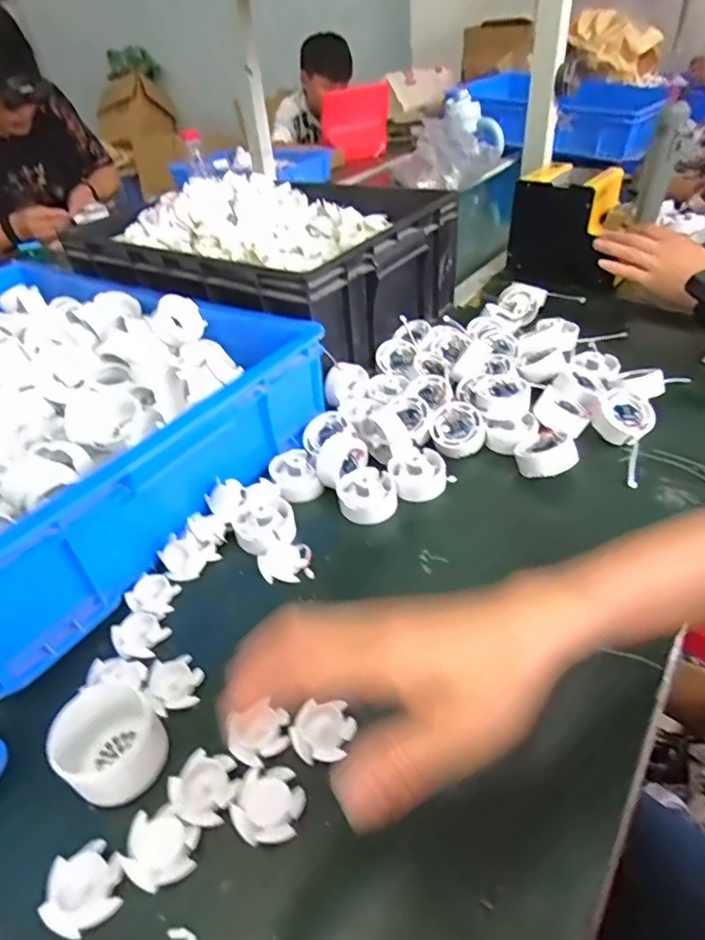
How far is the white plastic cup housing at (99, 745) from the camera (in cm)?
34.7
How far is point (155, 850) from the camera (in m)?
0.313
